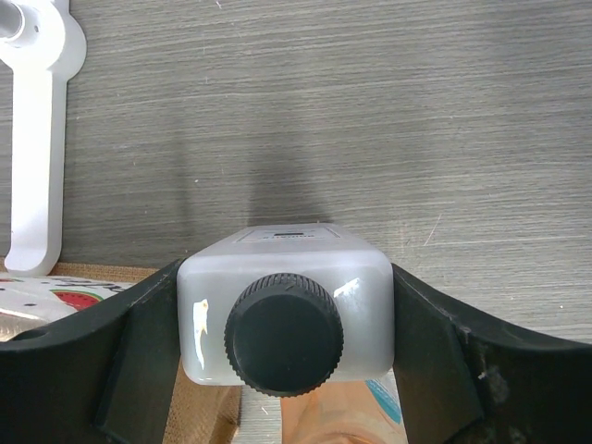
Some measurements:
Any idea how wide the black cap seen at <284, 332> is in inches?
About 1.3 inches.

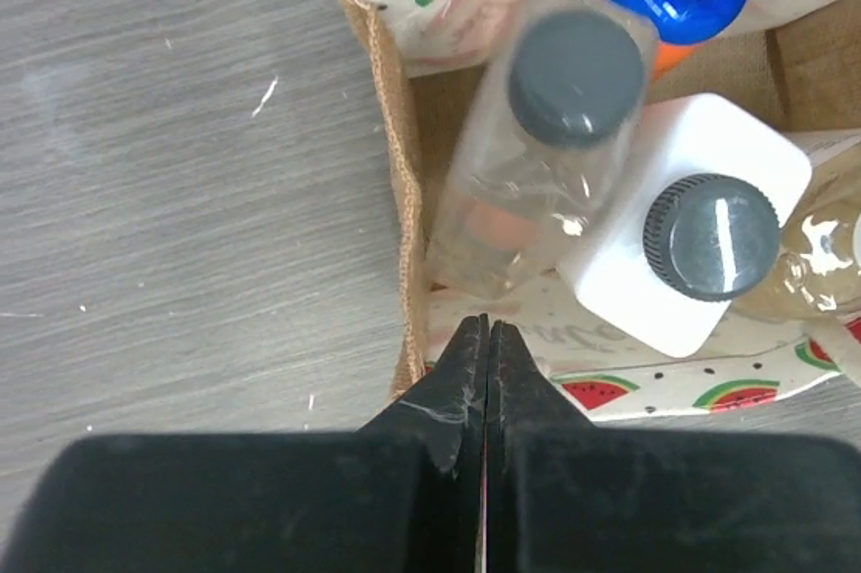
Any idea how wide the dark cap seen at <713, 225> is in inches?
About 1.4 inches.

